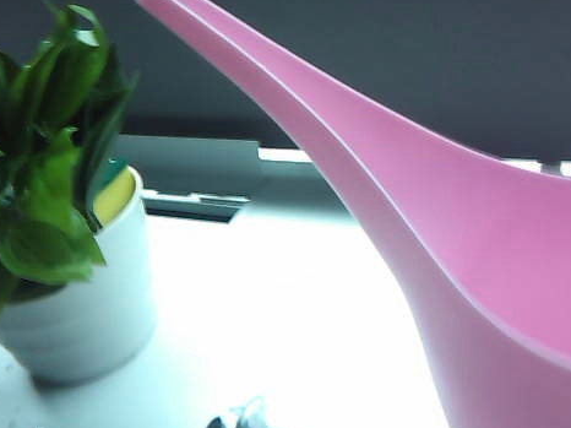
Distance between the potted plant located at 30,196 and pixel 381,88 please
~393 millimeters
depth of the potted plant located at 30,196
~319 millimeters
Give me the depth of pixel 110,228.
~393 millimeters
Range to pixel 320,205?
~618 millimeters
How far does pixel 20,15 lie from the point of view of this shot?
~717 millimeters
How far does pixel 347,63 lie from the point of view of this shot?
~593 millimeters
Determine whether pixel 92,384 or pixel 88,68 is closer to the camera.
pixel 88,68
If I'm looking through this camera, how far away is pixel 381,88?
~596 millimeters
